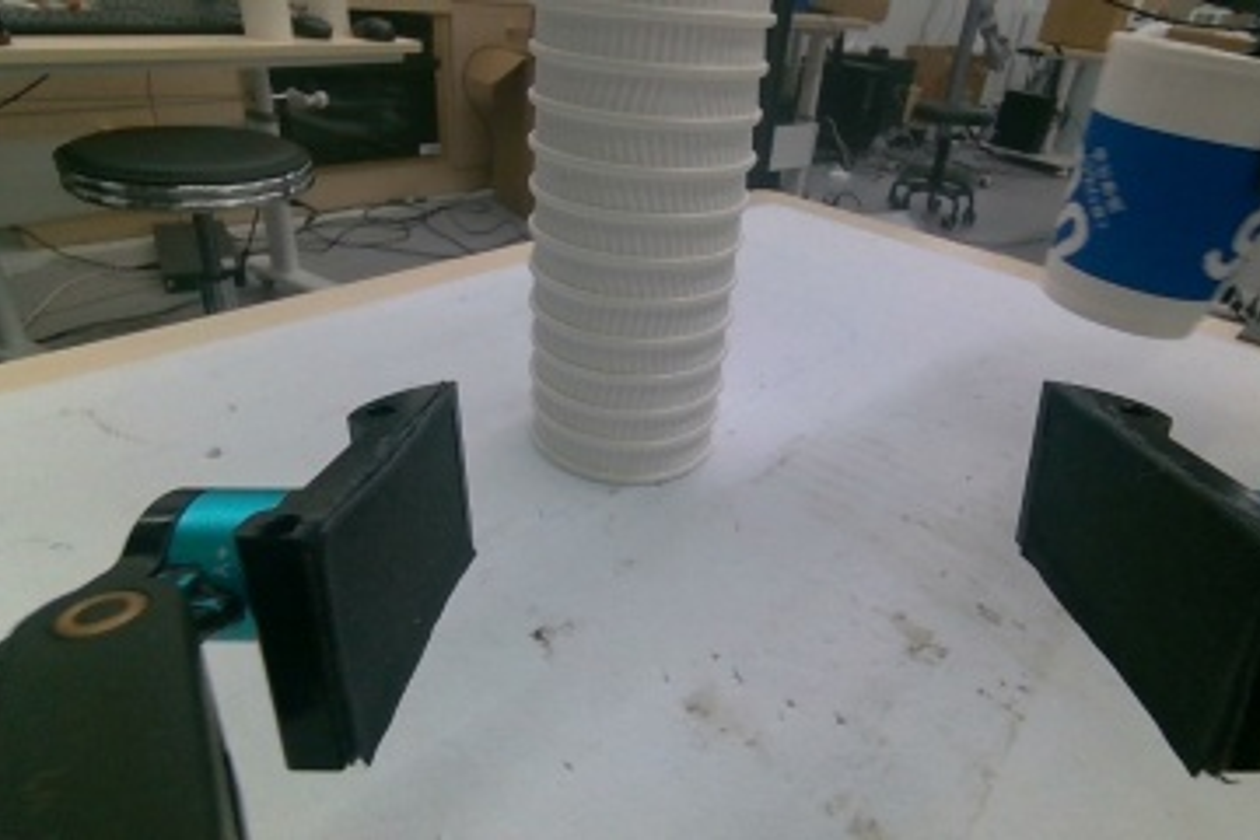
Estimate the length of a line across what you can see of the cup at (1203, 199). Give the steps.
Real span ≈ 9.3 cm
Endpoints: (1163, 338), (1246, 56)
Span in pixels = √((1246 - 1163)² + (338 - 56)²) = 294 px
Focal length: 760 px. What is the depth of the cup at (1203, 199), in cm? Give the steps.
Depth = focal length · real span / span in pixels = 760 · 9.3 / 294 = 24.0 cm
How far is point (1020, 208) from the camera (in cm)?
367.7
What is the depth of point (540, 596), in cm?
23.9
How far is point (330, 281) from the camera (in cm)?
202.9
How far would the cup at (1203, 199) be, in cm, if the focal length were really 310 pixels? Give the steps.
Depth = focal length · real span / span in pixels = 310 · 9.3 / 294 = 9.8 cm
